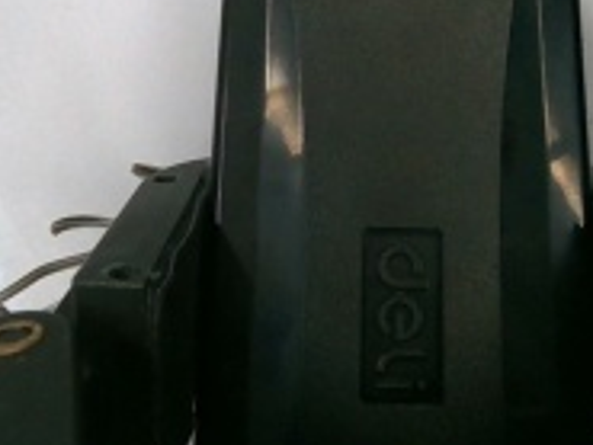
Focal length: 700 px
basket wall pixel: Not visible
